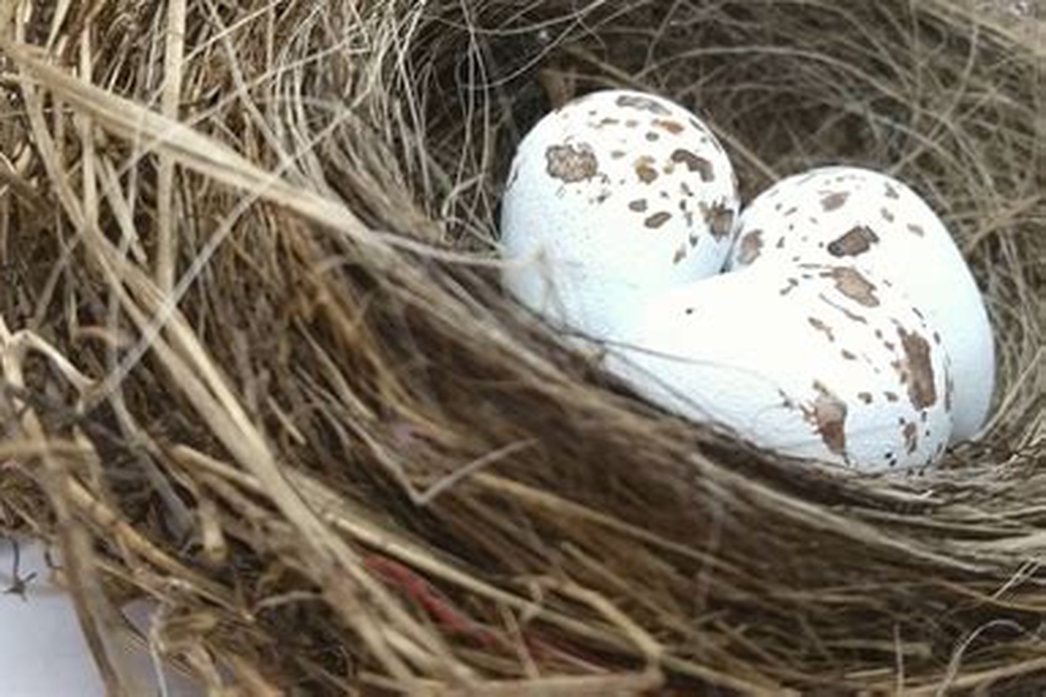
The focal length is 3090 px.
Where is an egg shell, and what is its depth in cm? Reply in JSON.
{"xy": [796, 363], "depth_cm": 18.5}
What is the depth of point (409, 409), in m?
0.168
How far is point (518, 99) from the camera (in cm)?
22.2
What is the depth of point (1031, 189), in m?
0.225
